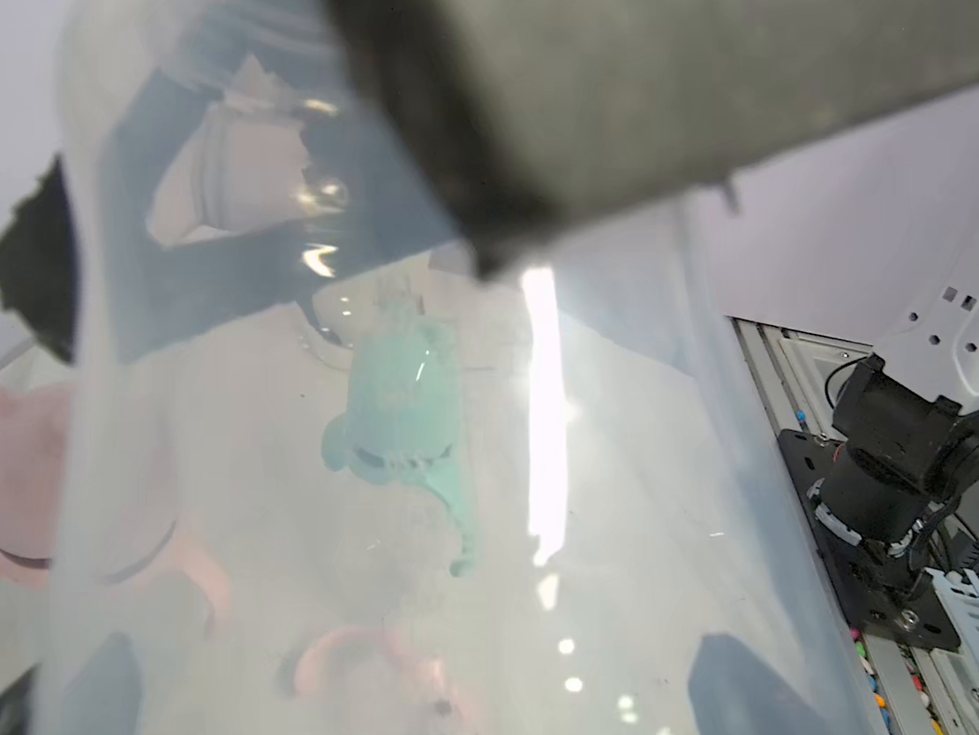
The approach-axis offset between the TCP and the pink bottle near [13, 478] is 12.7 centimetres.
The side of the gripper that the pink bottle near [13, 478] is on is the left.
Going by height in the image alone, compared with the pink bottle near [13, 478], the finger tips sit lower.
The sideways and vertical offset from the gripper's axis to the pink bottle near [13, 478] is 16.4 centimetres to the left and 7.5 centimetres down.
